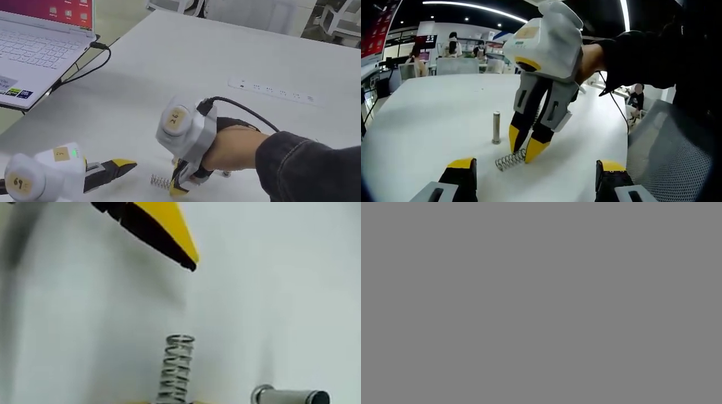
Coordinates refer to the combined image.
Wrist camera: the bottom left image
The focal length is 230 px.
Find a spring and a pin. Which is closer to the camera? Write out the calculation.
Spring: at (175, 375), depth ~ 12.3 cm
Pin: at (292, 400), depth ~ 8.4 cm
Depths: 8.4 < 12.3
Answer: pin
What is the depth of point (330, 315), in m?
0.137
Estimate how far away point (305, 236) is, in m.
0.160
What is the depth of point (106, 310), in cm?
14.0
